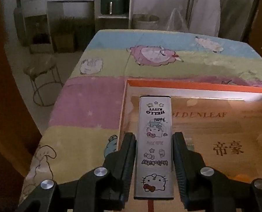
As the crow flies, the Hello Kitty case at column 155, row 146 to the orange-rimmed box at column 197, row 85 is twenty centimetres.
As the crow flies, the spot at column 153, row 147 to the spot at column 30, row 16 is one hundred ninety-nine centimetres.
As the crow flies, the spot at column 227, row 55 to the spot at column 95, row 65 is thirty-six centimetres.
